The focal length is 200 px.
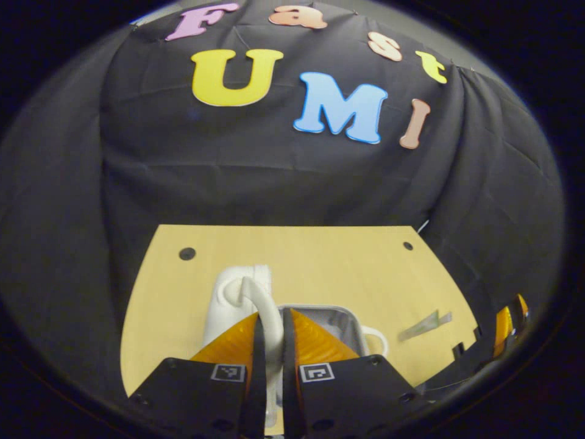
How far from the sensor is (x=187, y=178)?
0.790 m

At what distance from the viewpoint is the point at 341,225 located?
1.098m

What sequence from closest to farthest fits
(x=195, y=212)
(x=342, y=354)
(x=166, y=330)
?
(x=342, y=354) < (x=166, y=330) < (x=195, y=212)

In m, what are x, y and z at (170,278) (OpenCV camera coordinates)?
(-0.393, 0.219, 0.520)

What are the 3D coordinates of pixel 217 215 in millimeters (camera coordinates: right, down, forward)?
(-376, -24, 934)

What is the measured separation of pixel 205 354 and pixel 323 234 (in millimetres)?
823

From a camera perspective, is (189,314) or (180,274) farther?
(180,274)

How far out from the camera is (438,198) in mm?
1092

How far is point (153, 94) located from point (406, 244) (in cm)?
146.7

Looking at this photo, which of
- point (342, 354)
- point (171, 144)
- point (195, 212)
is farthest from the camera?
point (195, 212)

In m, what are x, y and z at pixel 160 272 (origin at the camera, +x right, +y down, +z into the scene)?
(-0.443, 0.203, 0.528)

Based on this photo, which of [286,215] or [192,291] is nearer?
[192,291]

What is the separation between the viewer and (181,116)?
605mm

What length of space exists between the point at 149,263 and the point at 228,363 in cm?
68.7

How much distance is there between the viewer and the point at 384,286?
650 millimetres

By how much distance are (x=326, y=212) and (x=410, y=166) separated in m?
0.578

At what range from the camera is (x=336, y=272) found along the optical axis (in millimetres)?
682

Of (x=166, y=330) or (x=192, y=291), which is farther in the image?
(x=192, y=291)

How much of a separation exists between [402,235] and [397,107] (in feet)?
2.528

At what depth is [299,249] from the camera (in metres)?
0.761

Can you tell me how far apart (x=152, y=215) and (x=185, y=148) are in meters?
0.485

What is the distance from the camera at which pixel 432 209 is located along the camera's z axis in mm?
1154

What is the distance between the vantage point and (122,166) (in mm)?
673
